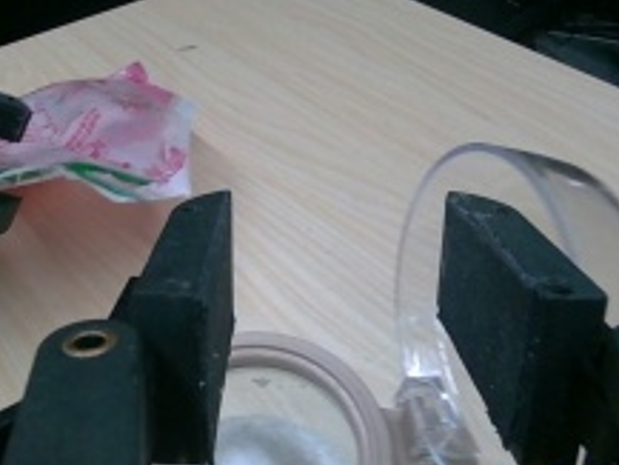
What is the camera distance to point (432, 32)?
21.48 inches

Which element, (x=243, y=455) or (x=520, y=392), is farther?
(x=243, y=455)

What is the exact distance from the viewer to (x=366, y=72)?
0.496 m

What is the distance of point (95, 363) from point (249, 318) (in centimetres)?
25.9

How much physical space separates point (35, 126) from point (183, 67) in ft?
0.571

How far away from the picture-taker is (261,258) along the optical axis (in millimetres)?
351

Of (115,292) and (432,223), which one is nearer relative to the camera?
(432,223)

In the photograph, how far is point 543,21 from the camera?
179.2 cm

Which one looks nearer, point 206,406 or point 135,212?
point 206,406

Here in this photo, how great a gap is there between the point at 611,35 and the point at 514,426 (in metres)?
2.021

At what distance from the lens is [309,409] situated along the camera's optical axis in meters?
0.204

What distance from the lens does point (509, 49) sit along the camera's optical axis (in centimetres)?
53.0

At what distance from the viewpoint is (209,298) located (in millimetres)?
75

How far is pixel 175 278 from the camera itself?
0.243 ft

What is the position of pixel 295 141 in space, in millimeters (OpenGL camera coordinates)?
(-10, 64, -428)

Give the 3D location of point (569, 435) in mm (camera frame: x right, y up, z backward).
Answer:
(32, -25, -79)

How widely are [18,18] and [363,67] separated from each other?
2.591 ft
